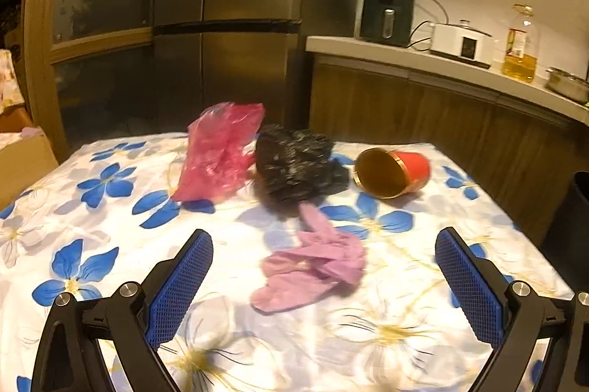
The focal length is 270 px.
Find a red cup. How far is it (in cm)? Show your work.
Pixel: (385, 173)
Edges: (388, 198), (394, 151)
Size in the image = sqrt((394 - 388)**2 + (198 - 151)**2) = 47 px
Real size ~ 5.6 cm
Distance = focal length * real size / size in the image = 270 * 5.6 / 47 = 32.2 cm
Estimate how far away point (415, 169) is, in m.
0.304
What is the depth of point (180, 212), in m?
0.247
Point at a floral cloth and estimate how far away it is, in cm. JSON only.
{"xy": [380, 361], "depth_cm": 14.1}
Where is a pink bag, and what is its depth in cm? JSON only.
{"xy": [214, 171], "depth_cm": 26.4}
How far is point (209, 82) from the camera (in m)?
0.889
